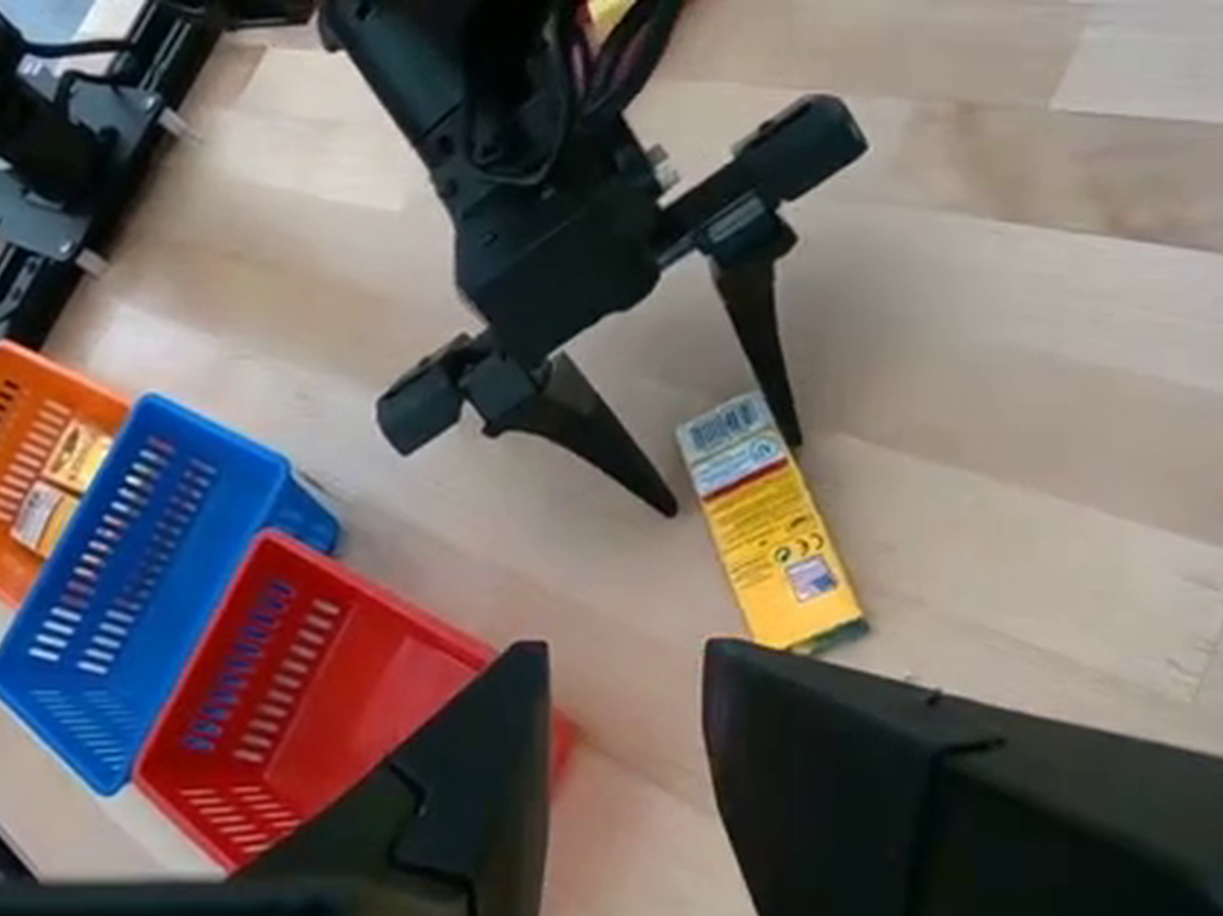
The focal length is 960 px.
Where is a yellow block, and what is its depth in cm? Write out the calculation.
Location: (782, 566)
Edge pixels: (720, 549), (815, 509)
Apparent span = √((815 - 720)² + (549 - 509)²) = 103 px
Real span ≈ 3.5 cm
Distance = focal length · real span / apparent span = 960 · 3.5 / 103 = 32.6 cm
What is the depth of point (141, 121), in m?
0.604
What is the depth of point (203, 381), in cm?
52.0
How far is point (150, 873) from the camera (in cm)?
42.4
